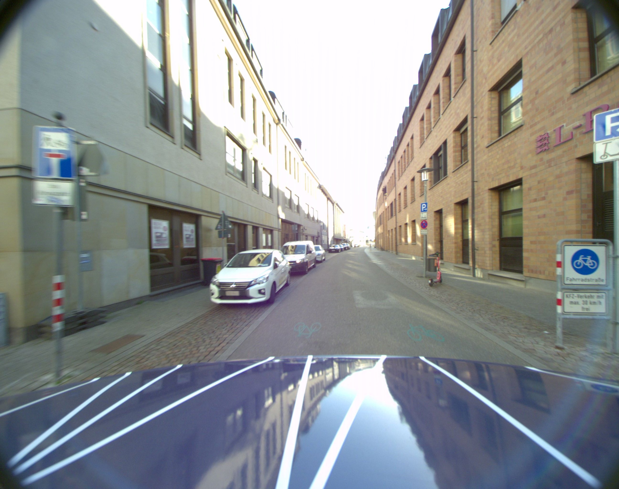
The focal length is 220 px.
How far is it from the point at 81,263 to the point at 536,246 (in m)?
11.6

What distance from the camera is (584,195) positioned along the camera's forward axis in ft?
17.4

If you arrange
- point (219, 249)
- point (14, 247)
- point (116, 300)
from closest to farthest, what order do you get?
point (14, 247)
point (116, 300)
point (219, 249)

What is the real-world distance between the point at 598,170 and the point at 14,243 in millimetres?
9234

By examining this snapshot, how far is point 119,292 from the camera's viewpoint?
530cm

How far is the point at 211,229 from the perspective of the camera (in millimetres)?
9074

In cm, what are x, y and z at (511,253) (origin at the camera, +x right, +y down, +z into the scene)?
(723, 24, 783)

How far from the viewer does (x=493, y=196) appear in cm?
832

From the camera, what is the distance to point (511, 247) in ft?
25.7

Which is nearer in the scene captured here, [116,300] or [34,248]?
[34,248]

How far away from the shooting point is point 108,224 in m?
5.09

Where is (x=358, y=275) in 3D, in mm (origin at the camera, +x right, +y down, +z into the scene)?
(2454, 1490, 11195)

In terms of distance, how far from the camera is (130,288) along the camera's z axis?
219 inches

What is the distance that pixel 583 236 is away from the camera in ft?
17.6

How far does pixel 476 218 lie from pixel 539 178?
10.1 feet

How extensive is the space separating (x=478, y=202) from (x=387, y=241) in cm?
2873

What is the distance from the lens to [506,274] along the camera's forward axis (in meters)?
8.05

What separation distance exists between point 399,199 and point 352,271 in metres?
16.8

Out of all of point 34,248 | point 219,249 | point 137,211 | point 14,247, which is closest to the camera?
point 14,247

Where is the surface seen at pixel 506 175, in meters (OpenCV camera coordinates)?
(6.73, -2.45, 7.48)

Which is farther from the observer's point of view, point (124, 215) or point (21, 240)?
point (124, 215)

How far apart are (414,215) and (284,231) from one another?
12.0 m

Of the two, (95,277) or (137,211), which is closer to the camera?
(95,277)
